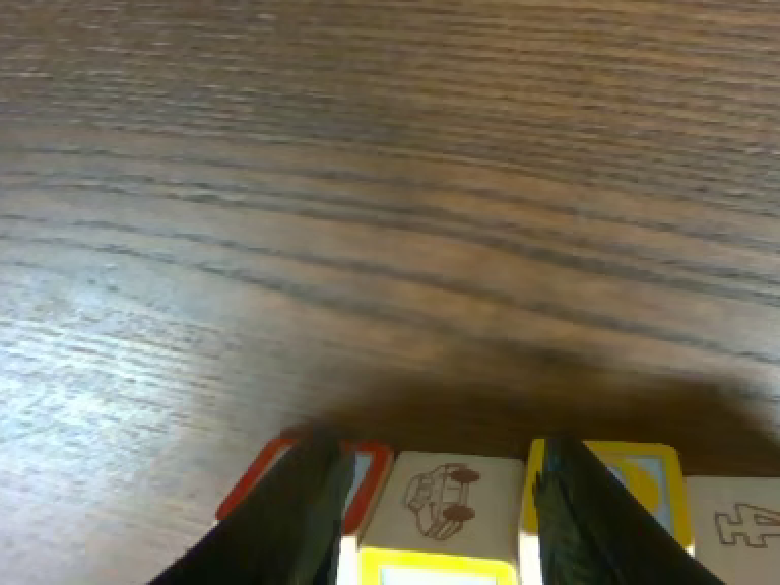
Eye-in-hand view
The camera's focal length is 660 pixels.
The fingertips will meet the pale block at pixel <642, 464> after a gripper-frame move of 40 millimeters right, 25 millimeters down and 24 millimeters forward.
